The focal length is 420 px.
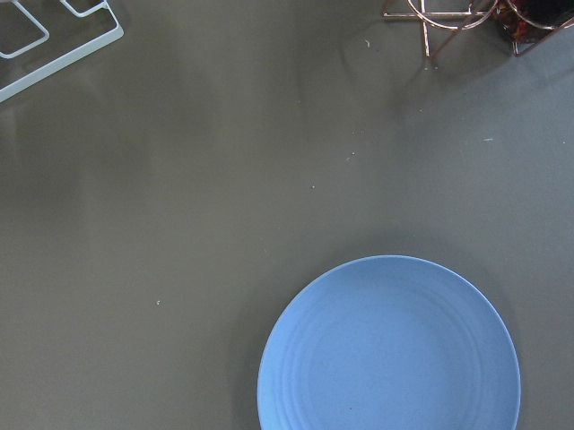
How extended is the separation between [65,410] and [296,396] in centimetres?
19.8

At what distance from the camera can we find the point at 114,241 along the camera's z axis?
1.200ft

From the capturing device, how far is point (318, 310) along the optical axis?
36.8 cm

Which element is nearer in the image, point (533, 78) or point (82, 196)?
point (82, 196)

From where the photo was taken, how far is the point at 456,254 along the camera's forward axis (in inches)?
15.35

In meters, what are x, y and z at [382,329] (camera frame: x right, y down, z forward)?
(0.086, 0.101, 0.377)

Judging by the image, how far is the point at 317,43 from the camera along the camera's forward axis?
1.283 ft

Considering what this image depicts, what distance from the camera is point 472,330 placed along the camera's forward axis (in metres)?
0.377

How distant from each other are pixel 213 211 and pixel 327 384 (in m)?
0.185

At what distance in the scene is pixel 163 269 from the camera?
1.206ft

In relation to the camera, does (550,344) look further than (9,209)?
Yes

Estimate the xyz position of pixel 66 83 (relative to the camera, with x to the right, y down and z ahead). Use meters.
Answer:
(-0.197, -0.119, 0.371)

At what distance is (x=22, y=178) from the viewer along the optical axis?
1.192ft

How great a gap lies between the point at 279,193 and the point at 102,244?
162 millimetres

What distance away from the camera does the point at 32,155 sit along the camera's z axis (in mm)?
365

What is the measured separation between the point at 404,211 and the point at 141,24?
0.971 feet

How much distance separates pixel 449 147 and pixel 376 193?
8.4cm

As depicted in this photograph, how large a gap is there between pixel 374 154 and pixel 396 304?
0.456 feet

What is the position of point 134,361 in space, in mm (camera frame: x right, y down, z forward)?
(-132, 125, 361)

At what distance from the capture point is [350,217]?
0.384 metres

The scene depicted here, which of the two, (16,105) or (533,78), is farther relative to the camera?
(533,78)
